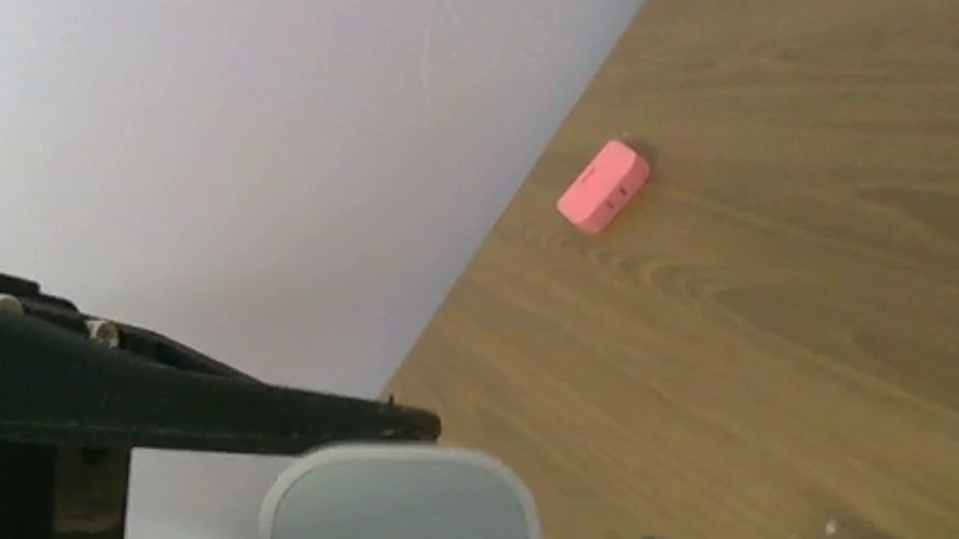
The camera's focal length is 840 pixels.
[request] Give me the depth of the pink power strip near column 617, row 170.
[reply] 0.587 m.
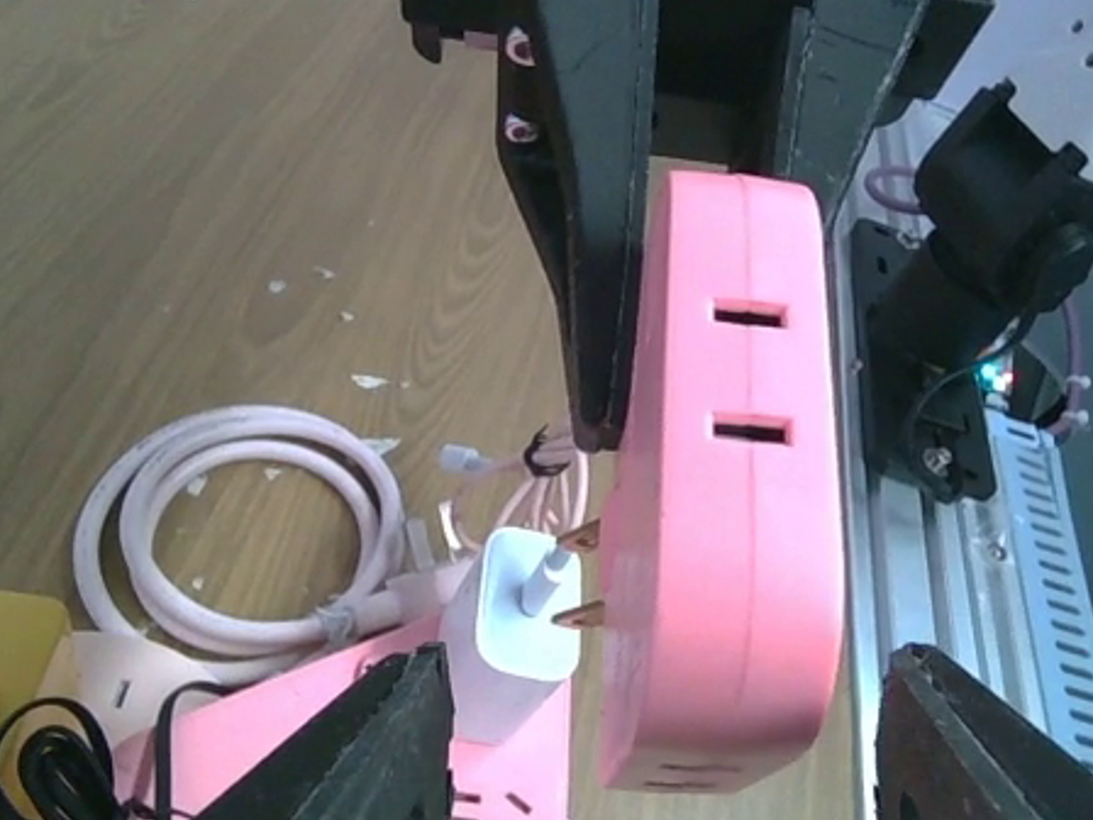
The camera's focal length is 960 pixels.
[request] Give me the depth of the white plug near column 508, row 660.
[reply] 0.233 m.
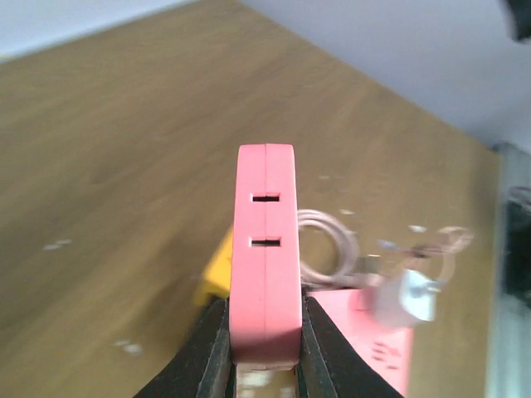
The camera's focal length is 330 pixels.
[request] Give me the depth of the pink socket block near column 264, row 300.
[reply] 0.074 m.
